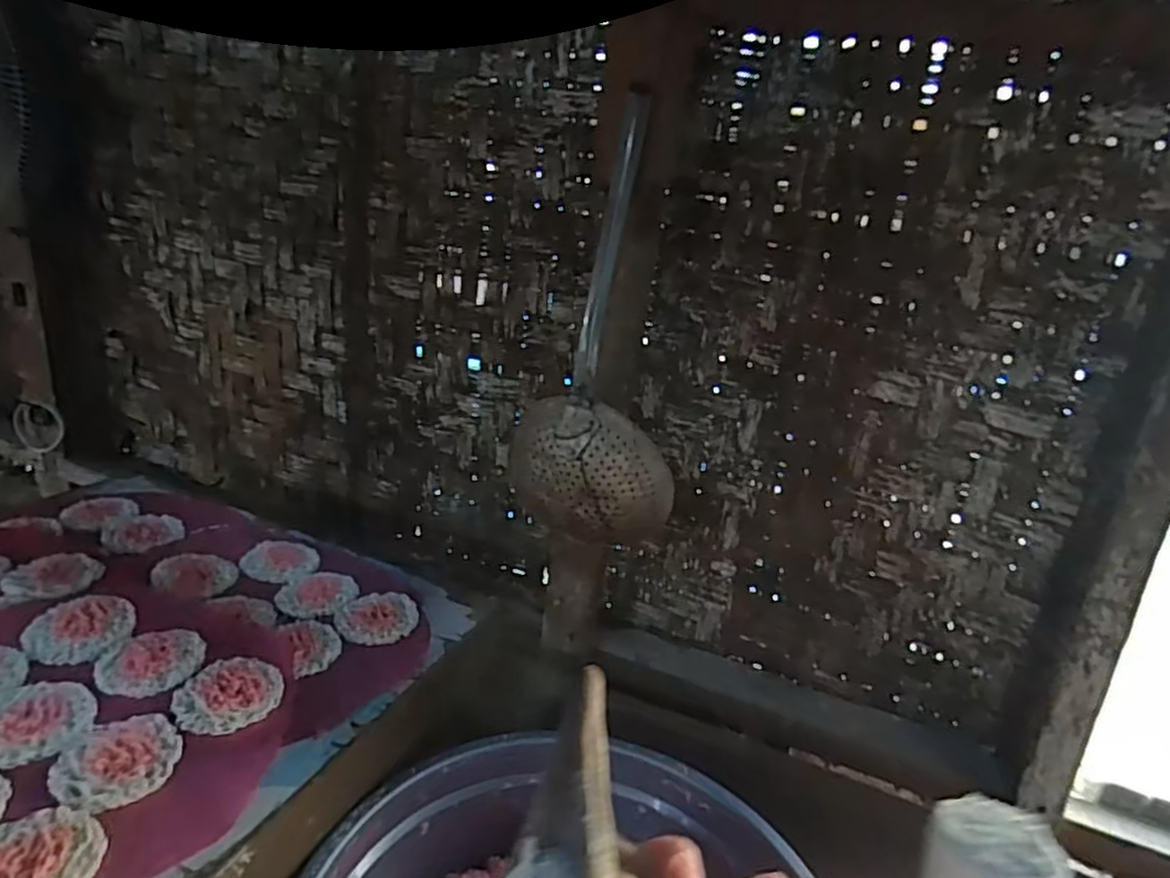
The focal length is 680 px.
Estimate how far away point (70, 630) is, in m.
0.600
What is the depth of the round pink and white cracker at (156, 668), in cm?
58.2
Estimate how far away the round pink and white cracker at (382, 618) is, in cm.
70.0
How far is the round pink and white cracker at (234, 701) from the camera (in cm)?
56.3
